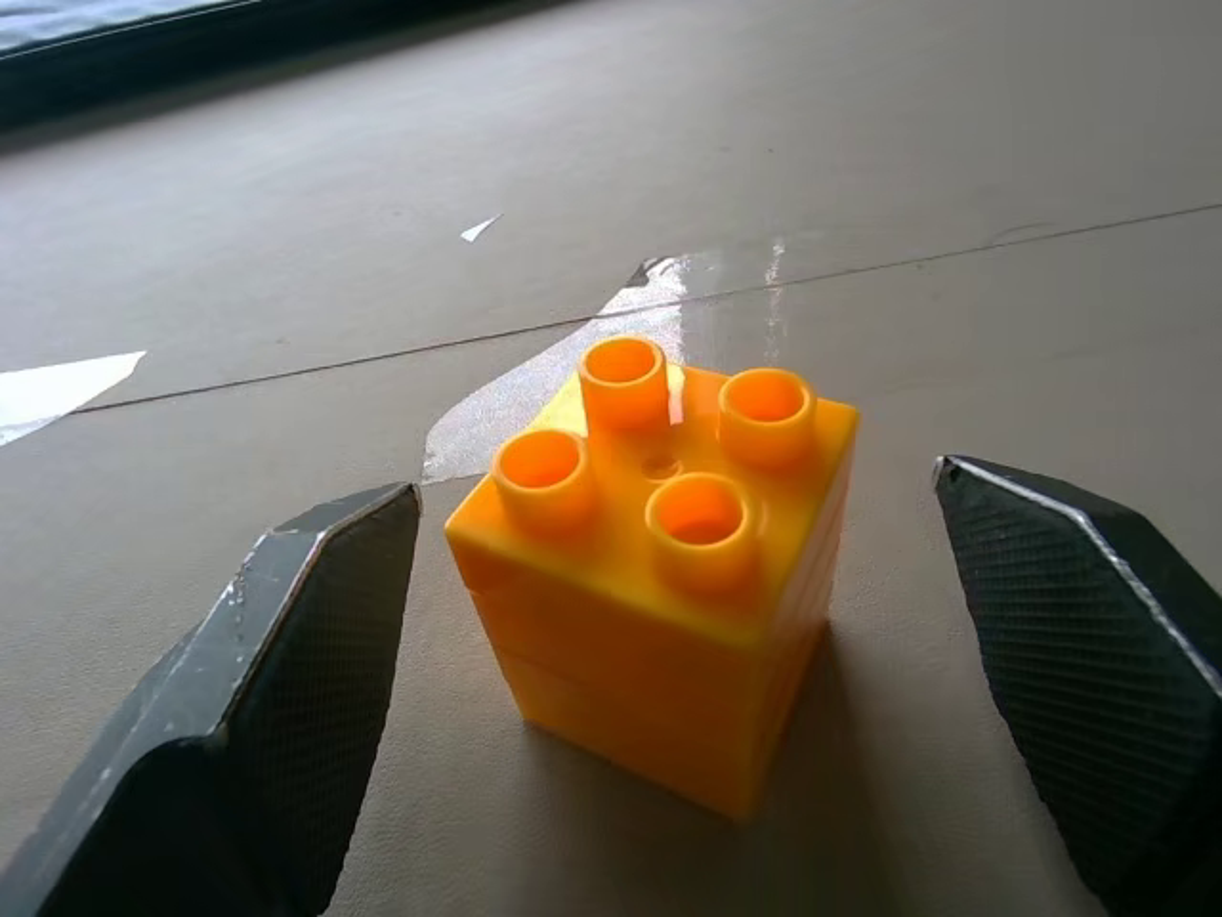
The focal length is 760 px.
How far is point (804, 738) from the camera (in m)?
0.096
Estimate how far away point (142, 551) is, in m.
0.135
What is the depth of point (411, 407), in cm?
15.6
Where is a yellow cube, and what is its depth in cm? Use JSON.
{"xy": [659, 574], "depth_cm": 7.2}
